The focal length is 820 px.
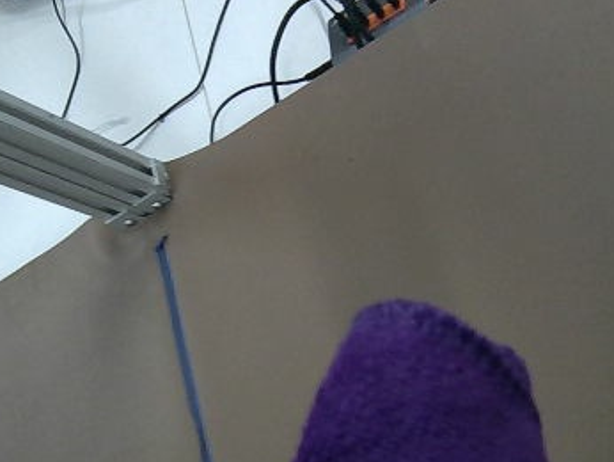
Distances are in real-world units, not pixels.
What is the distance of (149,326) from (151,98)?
12.45 inches

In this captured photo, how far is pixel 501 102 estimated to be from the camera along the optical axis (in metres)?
0.542

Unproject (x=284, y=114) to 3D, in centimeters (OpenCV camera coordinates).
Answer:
(-1.7, -8.9, 64.0)

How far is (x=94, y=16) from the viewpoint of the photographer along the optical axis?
0.982m

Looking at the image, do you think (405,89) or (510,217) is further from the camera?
(405,89)

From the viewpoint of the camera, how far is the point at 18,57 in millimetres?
1053

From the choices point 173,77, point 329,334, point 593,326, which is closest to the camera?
point 593,326

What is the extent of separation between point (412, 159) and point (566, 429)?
207 millimetres

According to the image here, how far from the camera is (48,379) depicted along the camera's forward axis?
0.722 metres

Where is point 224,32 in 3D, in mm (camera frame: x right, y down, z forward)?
(-84, -200, 855)

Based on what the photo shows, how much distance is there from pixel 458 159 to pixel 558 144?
2.55 inches

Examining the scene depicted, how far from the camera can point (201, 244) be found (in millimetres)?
656

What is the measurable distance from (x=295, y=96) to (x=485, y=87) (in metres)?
0.153

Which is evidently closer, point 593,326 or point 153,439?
point 593,326

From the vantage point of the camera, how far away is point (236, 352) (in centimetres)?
61.2

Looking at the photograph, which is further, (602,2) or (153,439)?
(153,439)

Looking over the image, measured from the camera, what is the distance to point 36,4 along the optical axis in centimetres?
105.8

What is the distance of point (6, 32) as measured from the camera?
1.082m

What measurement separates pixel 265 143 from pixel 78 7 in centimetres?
47.7

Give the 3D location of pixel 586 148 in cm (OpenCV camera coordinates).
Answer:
(16.7, -4.9, 50.3)

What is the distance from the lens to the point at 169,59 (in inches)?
35.13

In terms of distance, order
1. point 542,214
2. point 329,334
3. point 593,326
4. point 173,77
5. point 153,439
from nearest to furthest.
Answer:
point 593,326, point 542,214, point 329,334, point 153,439, point 173,77

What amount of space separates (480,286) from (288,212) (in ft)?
0.539
